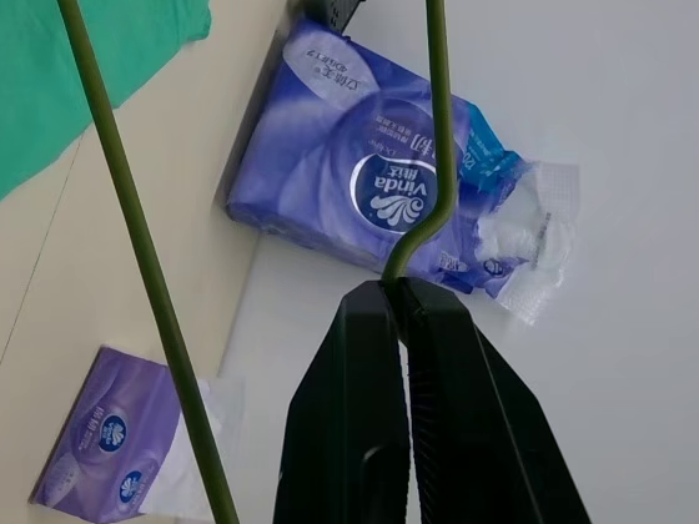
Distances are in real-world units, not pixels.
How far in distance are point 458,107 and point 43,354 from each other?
0.534 m

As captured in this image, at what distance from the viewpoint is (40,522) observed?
387 mm

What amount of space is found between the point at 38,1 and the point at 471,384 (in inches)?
10.87

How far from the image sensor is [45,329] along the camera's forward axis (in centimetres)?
33.3

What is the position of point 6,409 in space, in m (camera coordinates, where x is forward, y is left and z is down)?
(0.318, 0.222, 0.096)

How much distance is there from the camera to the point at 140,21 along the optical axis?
32.1cm

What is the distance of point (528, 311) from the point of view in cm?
67.3

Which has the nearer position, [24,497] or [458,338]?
[458,338]

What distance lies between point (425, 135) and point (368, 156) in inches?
3.30

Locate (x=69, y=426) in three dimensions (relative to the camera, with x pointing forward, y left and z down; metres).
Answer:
(0.379, 0.215, 0.126)

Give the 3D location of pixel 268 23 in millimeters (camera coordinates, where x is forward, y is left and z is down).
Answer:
(551, 91, -271)

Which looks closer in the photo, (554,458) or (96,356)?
(554,458)

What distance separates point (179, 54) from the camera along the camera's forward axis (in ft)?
1.273

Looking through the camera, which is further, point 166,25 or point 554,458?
point 166,25

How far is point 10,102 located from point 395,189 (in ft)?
1.407

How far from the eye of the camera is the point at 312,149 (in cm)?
56.0

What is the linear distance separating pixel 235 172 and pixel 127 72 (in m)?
0.264

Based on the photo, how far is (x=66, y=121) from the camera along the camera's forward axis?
0.892ft

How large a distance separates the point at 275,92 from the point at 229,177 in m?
0.109

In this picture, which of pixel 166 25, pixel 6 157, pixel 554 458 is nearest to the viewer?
pixel 554 458

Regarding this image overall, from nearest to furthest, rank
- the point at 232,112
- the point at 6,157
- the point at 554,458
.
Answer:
1. the point at 554,458
2. the point at 6,157
3. the point at 232,112

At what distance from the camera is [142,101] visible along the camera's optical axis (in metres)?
0.363

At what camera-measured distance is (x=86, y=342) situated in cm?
38.3
